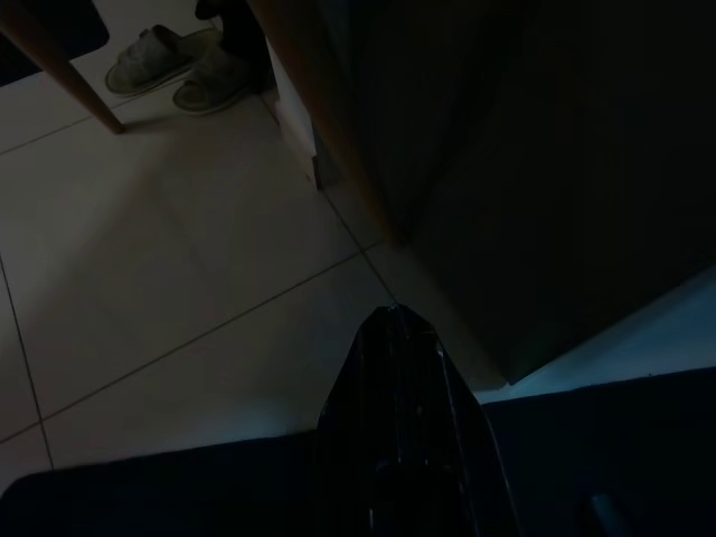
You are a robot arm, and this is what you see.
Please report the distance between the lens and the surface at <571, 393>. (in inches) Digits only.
27.6
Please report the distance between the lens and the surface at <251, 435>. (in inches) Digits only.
27.5
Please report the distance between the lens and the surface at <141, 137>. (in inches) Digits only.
36.5
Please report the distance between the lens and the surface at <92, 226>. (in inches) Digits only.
33.6
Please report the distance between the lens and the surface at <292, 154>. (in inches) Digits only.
35.7
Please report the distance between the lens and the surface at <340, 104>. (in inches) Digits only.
16.5
